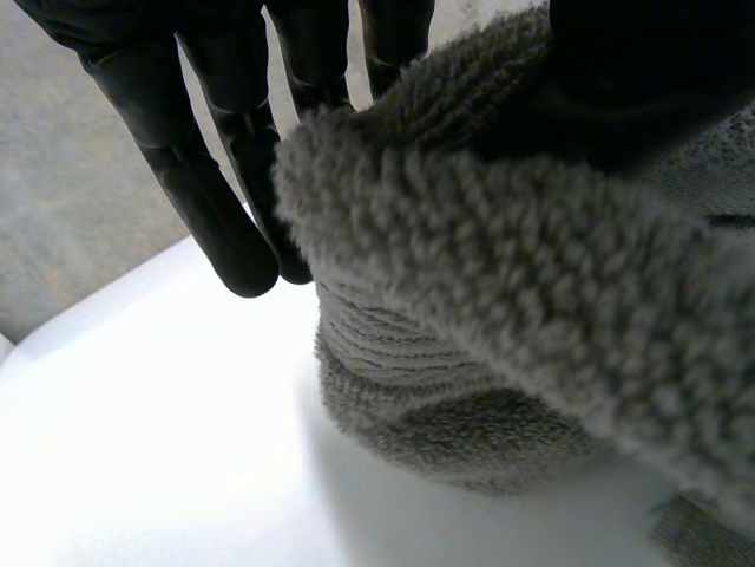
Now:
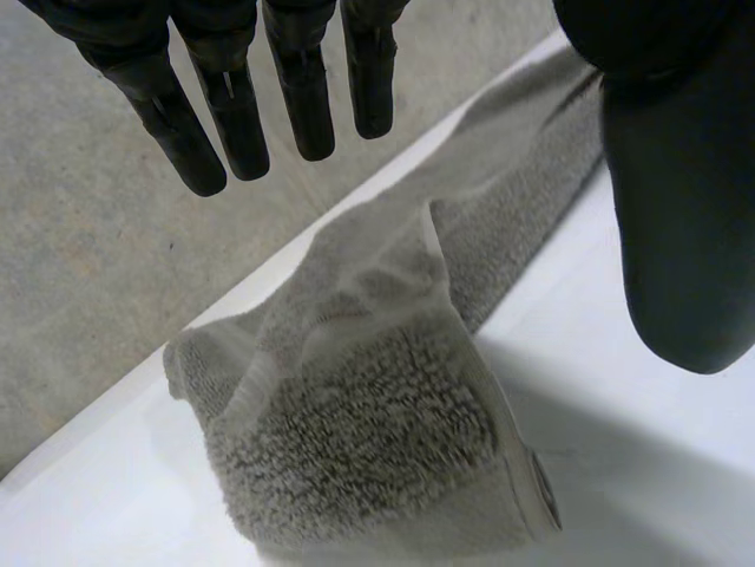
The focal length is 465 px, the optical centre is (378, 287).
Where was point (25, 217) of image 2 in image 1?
[47, 86]
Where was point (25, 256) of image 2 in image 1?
[46, 128]
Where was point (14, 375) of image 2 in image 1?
[33, 246]
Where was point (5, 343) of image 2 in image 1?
[24, 214]
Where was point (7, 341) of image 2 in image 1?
[27, 213]
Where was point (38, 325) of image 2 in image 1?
[57, 201]
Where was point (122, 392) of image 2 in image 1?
[132, 285]
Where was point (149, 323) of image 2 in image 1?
[167, 217]
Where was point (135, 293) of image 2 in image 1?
[155, 185]
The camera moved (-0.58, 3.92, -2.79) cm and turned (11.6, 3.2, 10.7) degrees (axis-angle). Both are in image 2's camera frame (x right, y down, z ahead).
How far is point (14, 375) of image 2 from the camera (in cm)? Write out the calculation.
Match in image 1: (33, 246)
Lens distortion: small
With the camera's turn undone = (33, 246) rotated by (-11.6, -3.2, -10.7) degrees = (-8, 412)
Parallax in y = 412 - 375 = 37 px
Pixels from centre = 412 - 287 = 125 px
Depth = (focal length * move down - pixels from centre * move ahead) / parallax = (465 * 3.92 - 125 * (-2.79)) / 37 = (1822.8 - (-348.75)) / 37 = 2171.55 / 37 = 58.7 cm
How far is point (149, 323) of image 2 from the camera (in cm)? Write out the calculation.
Match in image 1: (167, 217)
Lens distortion: small
With the camera's turn undone = (167, 217) rotated by (-11.6, -3.2, -10.7) degrees = (134, 354)
Parallax in y = 354 - 323 = 31 px
Pixels from centre = 354 - 287 = 67 px
Depth = (focal length * move down - pixels from centre * move ahead) / parallax = (465 * 3.92 - 67 * (-2.79)) / 31 = (1822.8 - (-186.93)) / 31 = 2009.73 / 31 = 64.8 cm
